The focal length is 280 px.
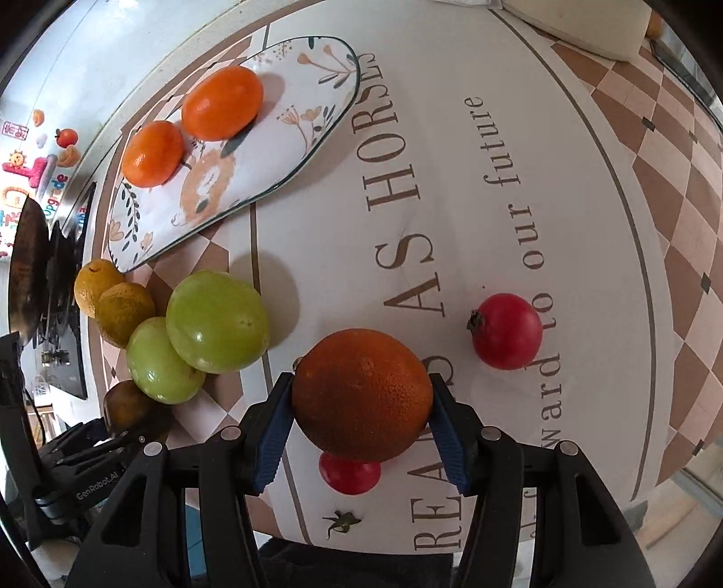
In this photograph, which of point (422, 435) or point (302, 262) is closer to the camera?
point (422, 435)

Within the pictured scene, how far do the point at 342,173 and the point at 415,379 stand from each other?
0.388 feet

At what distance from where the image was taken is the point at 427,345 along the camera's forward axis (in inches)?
5.09

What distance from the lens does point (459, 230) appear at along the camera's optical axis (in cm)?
12.7

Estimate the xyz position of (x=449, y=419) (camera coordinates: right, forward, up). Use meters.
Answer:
(0.029, 0.081, -0.036)

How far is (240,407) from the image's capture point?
0.530 feet

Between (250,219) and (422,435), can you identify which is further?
(250,219)

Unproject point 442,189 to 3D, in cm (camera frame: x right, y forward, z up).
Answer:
(4.2, 13.0, 6.1)

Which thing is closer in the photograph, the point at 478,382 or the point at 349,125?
the point at 478,382

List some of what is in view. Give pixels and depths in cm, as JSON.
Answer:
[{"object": "brown apple", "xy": [131, 407], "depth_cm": 13.5}, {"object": "mat", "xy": [406, 189], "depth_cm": 13.6}, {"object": "red fruit", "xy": [350, 473], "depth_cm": 11.3}]

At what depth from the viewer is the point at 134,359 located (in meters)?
0.13

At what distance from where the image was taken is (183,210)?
0.589ft

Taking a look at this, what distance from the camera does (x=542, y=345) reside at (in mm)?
112

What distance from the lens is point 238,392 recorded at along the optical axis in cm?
16.2

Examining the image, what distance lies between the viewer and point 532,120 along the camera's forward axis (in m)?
0.11

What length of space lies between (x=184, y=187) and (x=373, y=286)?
18.2 centimetres

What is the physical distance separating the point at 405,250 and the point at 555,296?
79 millimetres

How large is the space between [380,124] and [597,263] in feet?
0.48
